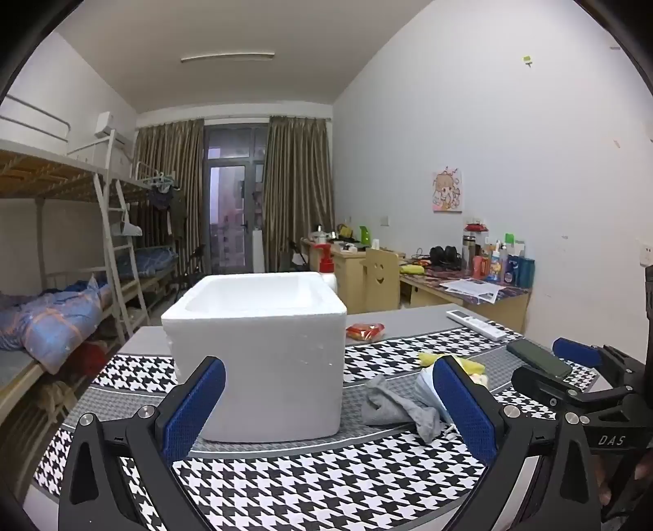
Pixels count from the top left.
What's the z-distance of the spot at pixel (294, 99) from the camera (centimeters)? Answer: The depth of the spot at pixel (294, 99) is 319.4 centimeters.
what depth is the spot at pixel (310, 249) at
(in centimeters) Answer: In this image, the depth of the spot at pixel (310, 249) is roughly 310.8 centimeters.
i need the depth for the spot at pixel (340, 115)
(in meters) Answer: The spot at pixel (340, 115) is at a depth of 3.154 meters.
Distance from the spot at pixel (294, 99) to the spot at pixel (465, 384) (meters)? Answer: Measured in 3D, the distance from the spot at pixel (465, 384) to the spot at pixel (294, 99) is 4.353 meters.
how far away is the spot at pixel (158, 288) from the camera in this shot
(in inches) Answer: The spot at pixel (158, 288) appears at a camera distance of 104.0 inches.
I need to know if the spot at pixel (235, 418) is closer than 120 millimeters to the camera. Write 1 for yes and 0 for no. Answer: 0
